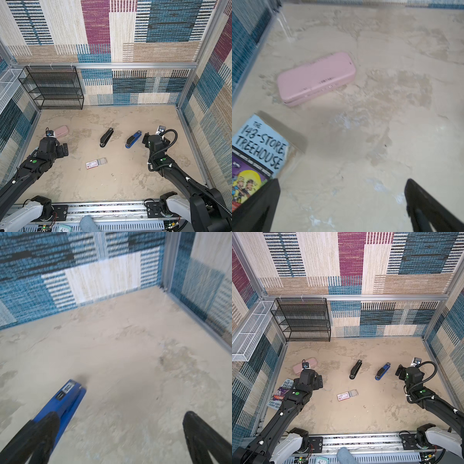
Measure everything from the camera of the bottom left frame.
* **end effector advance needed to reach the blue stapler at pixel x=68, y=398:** 0.10 m
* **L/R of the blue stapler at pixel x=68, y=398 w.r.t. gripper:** left
